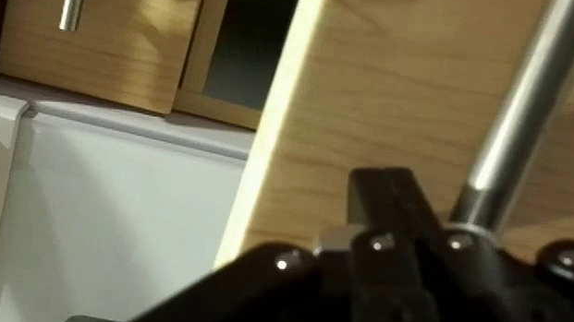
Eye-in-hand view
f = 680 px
(1) Where in the image do you see a handle, and how far from the camera (in inches)? If it isn't there, say "unknown".
Solution: x=555, y=41, 5.7 inches
(2) Estimate the camera's range to point x=259, y=67. Measure in inches.
Solution: 20.1 inches.
(3) Does point x=572, y=244 lie beyond 3 inches of the camera? (yes/no)
Solution: Yes.
